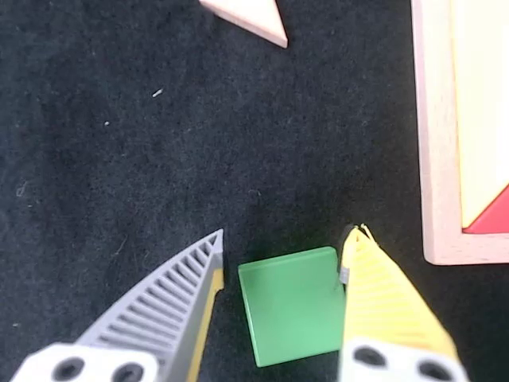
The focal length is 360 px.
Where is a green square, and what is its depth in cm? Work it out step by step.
Location: (290, 305)
Endpoints: (285, 255), (306, 356)
Apparent span = sqrt((306 - 285)^2 + (356 - 255)^2) = 103 px
Real span ≈ 3.5 cm
Distance = focal length * real span / apparent span = 360 * 3.5 / 103 = 12.2 cm
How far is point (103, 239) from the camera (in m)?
0.136
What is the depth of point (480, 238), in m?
0.127
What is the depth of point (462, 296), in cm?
13.2
